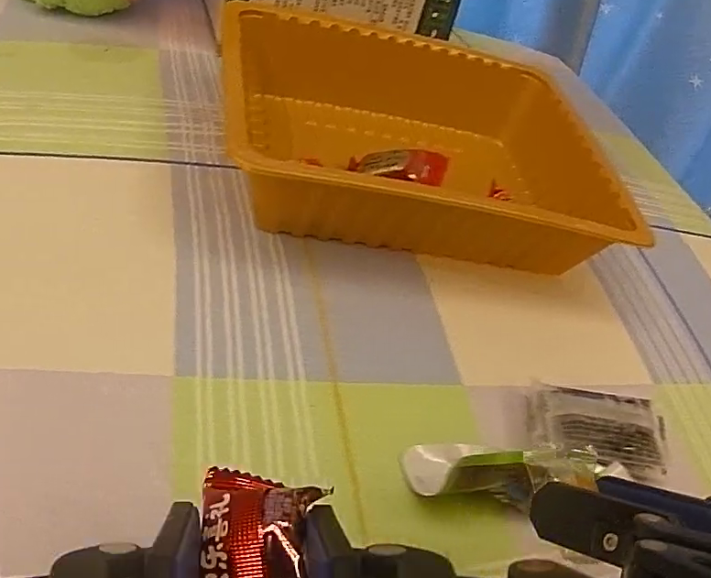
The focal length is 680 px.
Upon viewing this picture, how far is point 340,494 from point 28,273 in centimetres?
18.6

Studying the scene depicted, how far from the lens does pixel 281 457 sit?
0.929 ft

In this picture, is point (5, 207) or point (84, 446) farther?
point (5, 207)

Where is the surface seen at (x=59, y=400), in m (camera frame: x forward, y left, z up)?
(0.267, 0.124, -0.046)

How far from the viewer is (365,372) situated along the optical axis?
33.5 cm

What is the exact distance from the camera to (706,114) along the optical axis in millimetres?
916

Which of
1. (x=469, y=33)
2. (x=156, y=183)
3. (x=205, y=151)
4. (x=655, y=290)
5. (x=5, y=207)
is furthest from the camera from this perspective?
(x=469, y=33)

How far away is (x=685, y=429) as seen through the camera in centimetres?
38.2

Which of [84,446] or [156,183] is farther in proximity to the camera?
[156,183]

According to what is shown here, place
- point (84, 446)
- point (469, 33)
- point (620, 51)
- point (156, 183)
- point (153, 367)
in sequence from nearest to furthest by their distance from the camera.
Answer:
point (84, 446) < point (153, 367) < point (156, 183) < point (469, 33) < point (620, 51)

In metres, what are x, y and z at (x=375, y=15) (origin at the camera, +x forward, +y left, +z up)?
(0.566, -0.023, 0.239)

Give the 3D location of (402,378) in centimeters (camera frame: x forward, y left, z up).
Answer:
(34.0, -2.4, -4.4)

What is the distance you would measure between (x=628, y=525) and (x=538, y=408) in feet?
0.539

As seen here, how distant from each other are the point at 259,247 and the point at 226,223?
0.027 m

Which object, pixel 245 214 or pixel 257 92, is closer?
pixel 245 214

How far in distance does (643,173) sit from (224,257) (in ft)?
1.556

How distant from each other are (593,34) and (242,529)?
0.946m

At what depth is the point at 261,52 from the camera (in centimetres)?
48.3

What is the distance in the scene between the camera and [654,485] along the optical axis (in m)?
0.333

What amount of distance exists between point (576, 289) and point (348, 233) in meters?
0.169

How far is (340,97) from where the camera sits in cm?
51.8

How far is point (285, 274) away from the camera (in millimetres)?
371

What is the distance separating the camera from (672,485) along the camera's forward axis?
0.342 m
